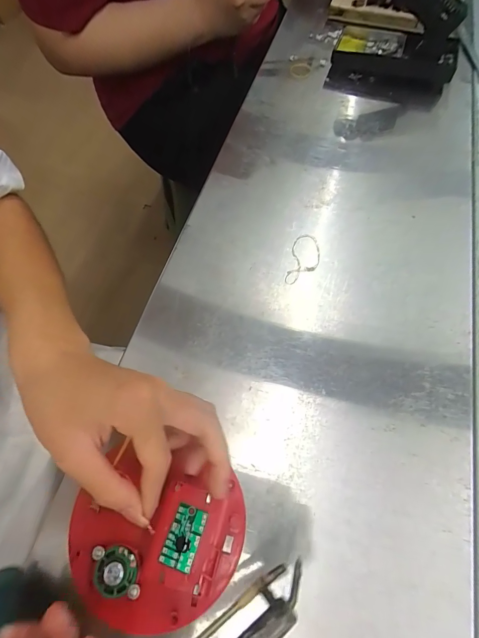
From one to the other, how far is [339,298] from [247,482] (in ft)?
0.61

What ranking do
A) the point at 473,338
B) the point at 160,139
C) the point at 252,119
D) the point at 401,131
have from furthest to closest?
1. the point at 160,139
2. the point at 401,131
3. the point at 252,119
4. the point at 473,338

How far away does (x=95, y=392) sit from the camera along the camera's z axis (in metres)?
0.21

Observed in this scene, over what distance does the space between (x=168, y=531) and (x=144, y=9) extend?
69.5cm

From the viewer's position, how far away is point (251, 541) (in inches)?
9.59

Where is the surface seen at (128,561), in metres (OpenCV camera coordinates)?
(-0.075, 0.165, 0.231)

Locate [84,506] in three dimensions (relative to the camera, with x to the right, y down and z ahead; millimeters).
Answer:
(-115, 140, 252)

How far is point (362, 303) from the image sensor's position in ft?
1.06

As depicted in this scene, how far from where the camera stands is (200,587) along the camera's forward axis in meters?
0.21

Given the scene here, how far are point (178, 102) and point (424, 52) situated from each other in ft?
1.34

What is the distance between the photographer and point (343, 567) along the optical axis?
234 mm

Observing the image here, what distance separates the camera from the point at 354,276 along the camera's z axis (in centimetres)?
33.6

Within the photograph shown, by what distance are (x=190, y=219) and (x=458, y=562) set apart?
0.38m

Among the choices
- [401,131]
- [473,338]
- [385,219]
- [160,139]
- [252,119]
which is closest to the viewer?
[473,338]

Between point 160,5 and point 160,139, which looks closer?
point 160,5

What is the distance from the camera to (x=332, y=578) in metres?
0.23

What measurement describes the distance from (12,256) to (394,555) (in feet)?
1.22

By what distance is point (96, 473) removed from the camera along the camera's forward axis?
0.21 m

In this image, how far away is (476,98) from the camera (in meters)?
0.45

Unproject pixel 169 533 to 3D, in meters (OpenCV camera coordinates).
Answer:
(-0.047, 0.145, 0.228)

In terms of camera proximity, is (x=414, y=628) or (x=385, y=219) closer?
(x=414, y=628)

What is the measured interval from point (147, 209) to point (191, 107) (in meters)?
0.77
